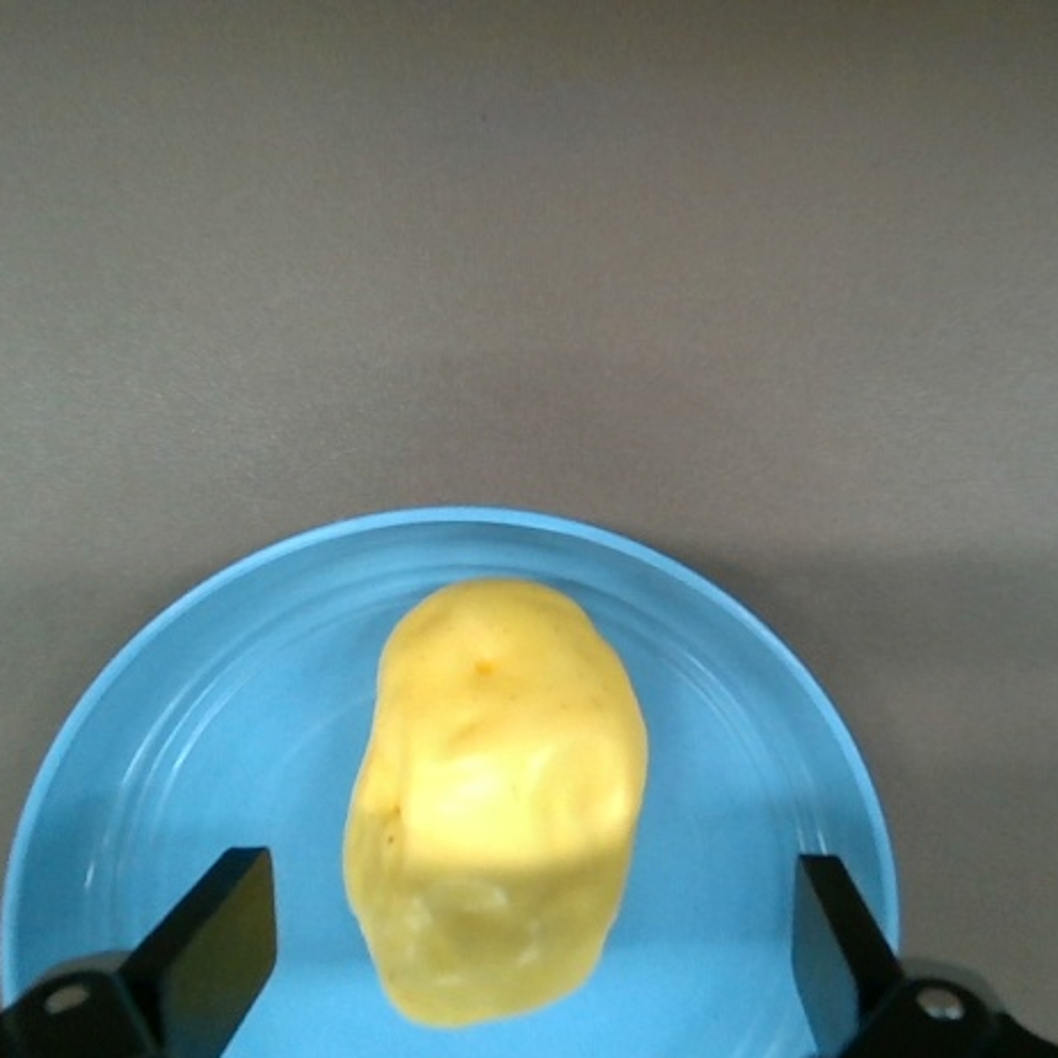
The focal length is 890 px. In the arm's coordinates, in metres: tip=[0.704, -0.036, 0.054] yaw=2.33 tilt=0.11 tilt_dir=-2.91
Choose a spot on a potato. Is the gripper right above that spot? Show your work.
Potato: pixel (499, 787)
Spot straight below the gripper: (541, 863)
Offset right in the image ≈ -0.007 m
Offset up in the image ≈ 0.015 m
Image right, in the arm's axes = (cos(yaw), sin(yaw)) = (cos(2.33), sin(2.33)) = (-0.688, 0.725)
Image up, in the arm's axes = (-sin(yaw), cos(yaw)) = (-0.725, -0.688)
Move = offset right × image right + offset up × image up = -0.007 × (-0.688, 0.725) + 0.015 × (-0.725, -0.688) = (-0.006, -0.015) m
Target = tip + move = (0.704, -0.036) + (-0.006, -0.015) = (0.698, -0.051) m
Length of the move = √((-0.006)² + (-0.015)²) = 0.016 m
Lined up (within 0.02 m)? 0.016 < 0.02, so yes
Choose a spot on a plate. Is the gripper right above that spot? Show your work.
Plate: pixel (215, 736)
Spot straight below the gripper: (541, 863)
Offset right in the image ≈ -0.076 m
Offset up in the image ≈ 0.017 m
Image right, in the arm's axes = (cos(yaw), sin(yaw)) = (cos(2.33), sin(2.33)) = (-0.688, 0.725)
Image up, in the arm's axes = (-sin(yaw), cos(yaw)) = (-0.725, -0.688)
Move = offset right × image right + offset up × image up = -0.076 × (-0.688, 0.725) + 0.017 × (-0.725, -0.688) = (0.040, -0.067) m
Target = tip + move = (0.704, -0.036) + (0.040, -0.067) = (0.744, -0.103) m
Length of the move = √(0.040² + (-0.067)²) = 0.078 m
Lined up (within 0.02 m)? 0.078 ≥ 0.02, so no
